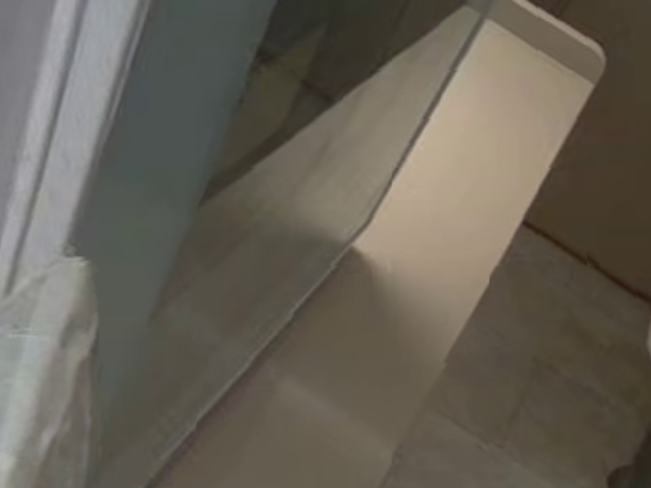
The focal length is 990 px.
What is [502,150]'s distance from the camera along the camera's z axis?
0.788 m

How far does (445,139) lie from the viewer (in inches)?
30.18

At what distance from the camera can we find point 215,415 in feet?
1.516

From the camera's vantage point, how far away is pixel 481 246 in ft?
2.203

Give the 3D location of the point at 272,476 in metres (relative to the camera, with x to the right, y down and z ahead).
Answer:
(-0.025, 0.107, 0.447)

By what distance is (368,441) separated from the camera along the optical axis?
0.488m

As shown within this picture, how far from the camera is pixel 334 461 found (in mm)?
470

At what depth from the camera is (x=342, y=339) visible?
21.28 inches

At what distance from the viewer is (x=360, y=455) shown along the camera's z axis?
1.572 feet

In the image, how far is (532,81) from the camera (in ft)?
2.965
